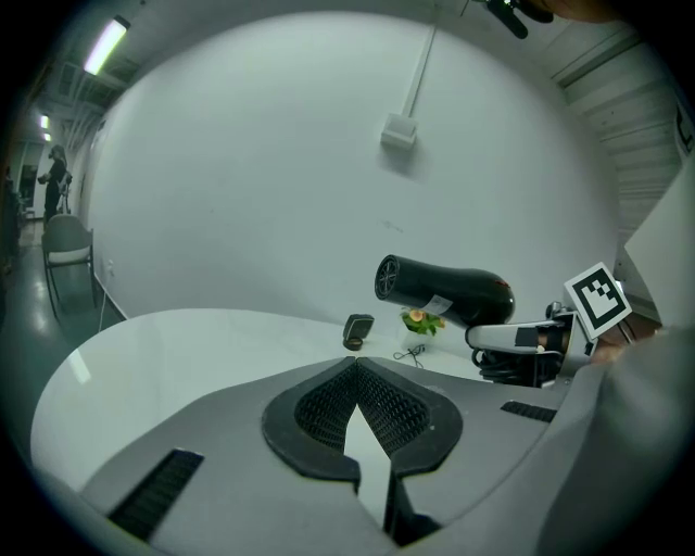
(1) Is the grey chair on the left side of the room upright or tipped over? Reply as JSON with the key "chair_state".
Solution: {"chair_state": "upright"}
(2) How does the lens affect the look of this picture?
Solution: It gives a strongly curved fisheye view with dark, rounded corners.
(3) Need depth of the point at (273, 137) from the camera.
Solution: 0.385 meters.
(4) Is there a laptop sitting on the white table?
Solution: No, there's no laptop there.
